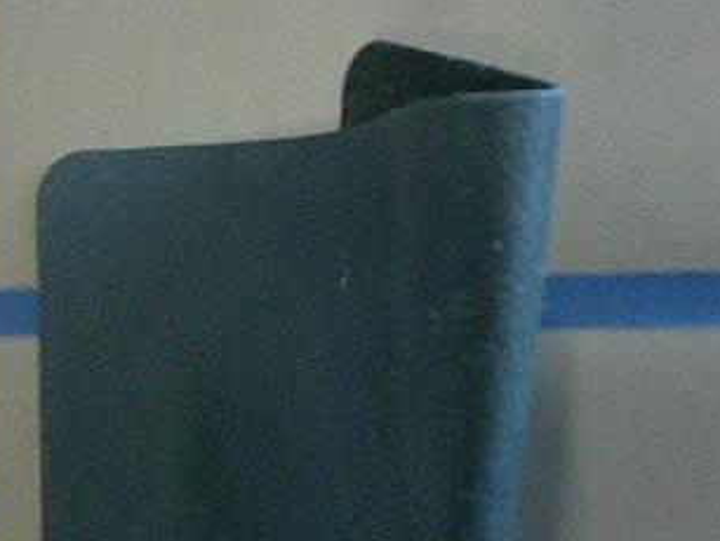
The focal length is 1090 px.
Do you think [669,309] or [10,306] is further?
[10,306]

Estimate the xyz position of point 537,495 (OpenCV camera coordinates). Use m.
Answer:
(0.032, 0.040, 0.200)

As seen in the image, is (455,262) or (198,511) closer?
(455,262)

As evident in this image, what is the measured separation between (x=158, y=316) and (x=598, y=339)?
0.281ft

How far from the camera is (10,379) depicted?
0.760ft

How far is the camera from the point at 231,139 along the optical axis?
0.214 meters

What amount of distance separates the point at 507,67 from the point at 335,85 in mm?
33

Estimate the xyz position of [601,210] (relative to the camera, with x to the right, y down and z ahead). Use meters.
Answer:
(0.043, -0.011, 0.194)

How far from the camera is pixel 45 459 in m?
0.227

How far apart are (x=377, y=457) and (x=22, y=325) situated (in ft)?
0.271

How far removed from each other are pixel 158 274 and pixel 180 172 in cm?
2.1

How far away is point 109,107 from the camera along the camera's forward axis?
0.222 m

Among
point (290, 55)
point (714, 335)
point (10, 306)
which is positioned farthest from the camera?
point (10, 306)

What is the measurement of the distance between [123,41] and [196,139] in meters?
0.027

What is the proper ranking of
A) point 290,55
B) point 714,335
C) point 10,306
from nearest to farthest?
point 714,335, point 290,55, point 10,306

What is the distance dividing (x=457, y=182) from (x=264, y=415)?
5.9 centimetres

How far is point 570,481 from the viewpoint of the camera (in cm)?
19.8

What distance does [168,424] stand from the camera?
0.713 ft

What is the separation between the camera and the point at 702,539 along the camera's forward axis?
0.630 feet

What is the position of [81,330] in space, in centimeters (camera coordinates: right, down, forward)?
(-5.7, 1.2, 22.4)

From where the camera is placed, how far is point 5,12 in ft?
0.749

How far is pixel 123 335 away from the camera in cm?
22.1
